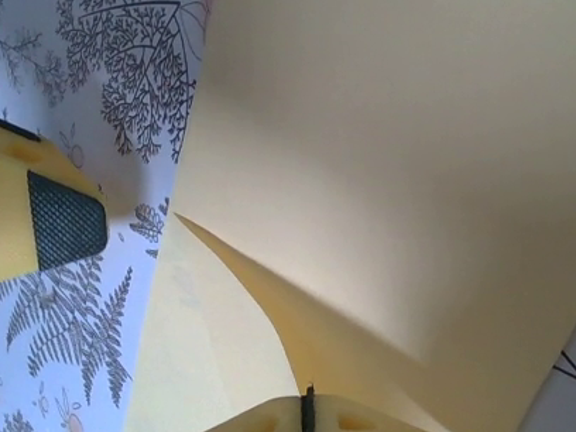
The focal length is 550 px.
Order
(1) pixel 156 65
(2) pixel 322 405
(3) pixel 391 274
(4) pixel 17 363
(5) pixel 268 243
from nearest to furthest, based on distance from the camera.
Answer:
(2) pixel 322 405
(3) pixel 391 274
(5) pixel 268 243
(1) pixel 156 65
(4) pixel 17 363

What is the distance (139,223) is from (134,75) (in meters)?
0.042

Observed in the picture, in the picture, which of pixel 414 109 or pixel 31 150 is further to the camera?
pixel 31 150

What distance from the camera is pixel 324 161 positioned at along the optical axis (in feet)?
0.372

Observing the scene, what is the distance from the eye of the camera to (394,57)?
0.328 ft

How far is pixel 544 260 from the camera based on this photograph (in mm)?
86

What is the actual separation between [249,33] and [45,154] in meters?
0.073

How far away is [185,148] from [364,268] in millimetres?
60

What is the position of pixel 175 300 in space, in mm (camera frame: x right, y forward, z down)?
(-31, 153, 23)

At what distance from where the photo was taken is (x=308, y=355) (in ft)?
0.402

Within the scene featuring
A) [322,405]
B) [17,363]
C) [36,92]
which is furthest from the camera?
[17,363]

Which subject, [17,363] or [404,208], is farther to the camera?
[17,363]

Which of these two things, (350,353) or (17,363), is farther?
(17,363)

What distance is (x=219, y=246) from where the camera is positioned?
5.45 inches

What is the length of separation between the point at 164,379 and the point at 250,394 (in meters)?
0.036

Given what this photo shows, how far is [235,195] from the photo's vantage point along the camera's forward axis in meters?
0.132

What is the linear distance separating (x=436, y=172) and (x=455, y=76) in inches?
0.66

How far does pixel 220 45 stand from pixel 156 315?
78 millimetres

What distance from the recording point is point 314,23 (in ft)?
0.365

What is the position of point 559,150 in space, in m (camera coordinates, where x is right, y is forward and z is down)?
(0.042, 0.083, -0.010)

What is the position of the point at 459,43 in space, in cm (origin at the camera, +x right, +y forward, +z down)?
(2.9, 9.2, -2.9)

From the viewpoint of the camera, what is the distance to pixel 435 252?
0.099m

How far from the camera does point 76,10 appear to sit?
0.560 ft
